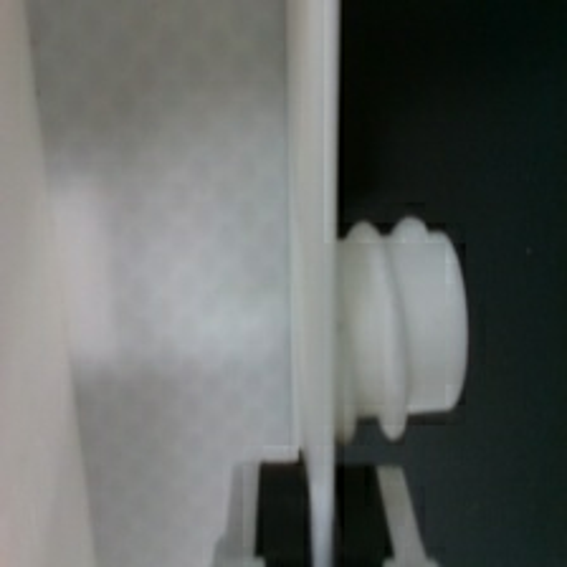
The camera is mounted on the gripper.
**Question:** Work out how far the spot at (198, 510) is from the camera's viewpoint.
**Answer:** 12.0 centimeters

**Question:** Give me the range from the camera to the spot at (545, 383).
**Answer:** 12.2 centimeters

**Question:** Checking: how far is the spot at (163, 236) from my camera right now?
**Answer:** 10.5 centimeters

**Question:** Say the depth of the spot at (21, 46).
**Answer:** 9.6 centimeters

